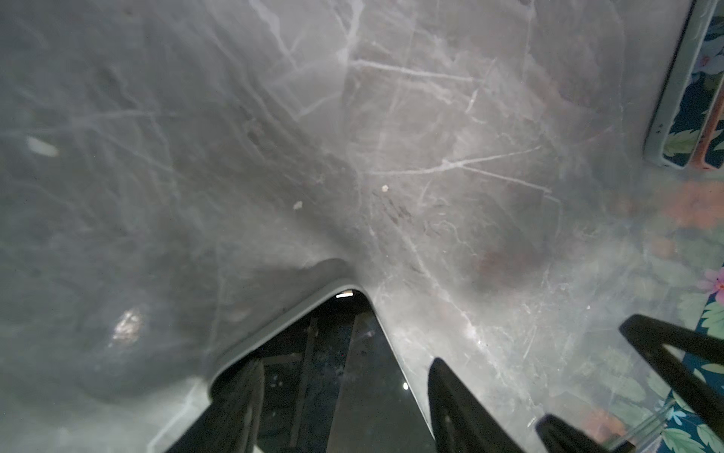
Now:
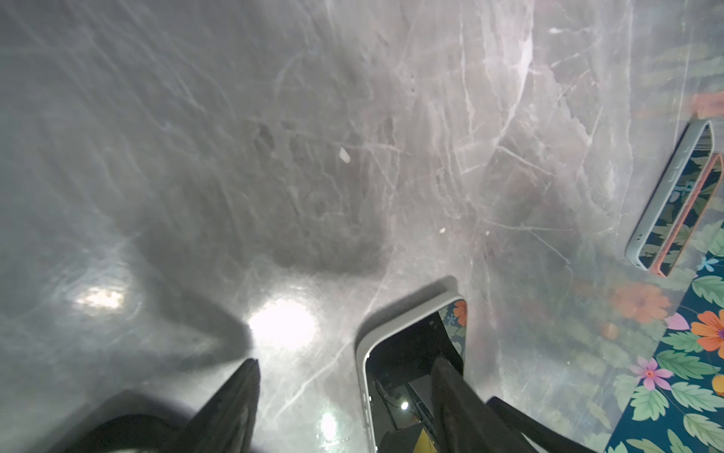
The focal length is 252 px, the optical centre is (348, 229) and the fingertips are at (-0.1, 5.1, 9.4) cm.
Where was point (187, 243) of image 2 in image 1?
out of view
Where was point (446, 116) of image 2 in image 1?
[223, 39]
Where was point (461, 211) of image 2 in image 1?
[321, 171]
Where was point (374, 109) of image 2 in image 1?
[66, 63]
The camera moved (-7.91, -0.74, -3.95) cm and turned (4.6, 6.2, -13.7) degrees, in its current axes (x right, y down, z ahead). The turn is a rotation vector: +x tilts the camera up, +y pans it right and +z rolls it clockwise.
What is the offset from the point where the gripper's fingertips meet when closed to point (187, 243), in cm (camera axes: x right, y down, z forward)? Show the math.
Same point in image 1: out of view, so can't triangulate
Depth by eye ≈ 8.1 cm
Right of the camera = (x - centre x) × depth / focal length = (187 - 348) × 8.1 / 252 = -5.2 cm
Down from the camera = (y - centre y) × depth / focal length = (243 - 229) × 8.1 / 252 = 0.4 cm
Offset = (right, down, depth) - fingertips = (-5.2, 0.4, 8.1) - (-0.1, 5.1, 9.4) = (-5.1, -4.7, -1.3) cm
Would closing now pinch that exact spot? no
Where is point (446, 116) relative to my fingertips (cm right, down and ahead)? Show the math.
Same point in image 1: (223, 39)
Lens distortion: small
Without the rotation = (223, 39) rotated by (-4.6, -6.2, 13.7) degrees = (243, 34)
Disparity in x = 243 - 446 = -203 px
Pixels from centre = 243 - 348 = -105 px
Depth = (focal length × move right - pixels from centre × move ahead) / disparity = (252 × (-7.91) - (-105) × (-3.95)) / (-203) = (-1993.32 - 414.75) / (-203) = -2408.07 / (-203) = 11.9 cm
Right of the camera ≈ 4.6 cm
Down from the camera ≈ -5.0 cm
Offset = (right, down, depth) - fingertips = (4.6, -5.0, 11.9) - (-0.1, 5.1, 9.4) = (4.7, -10.1, 2.5) cm
Would closing now pinch that exact spot? no
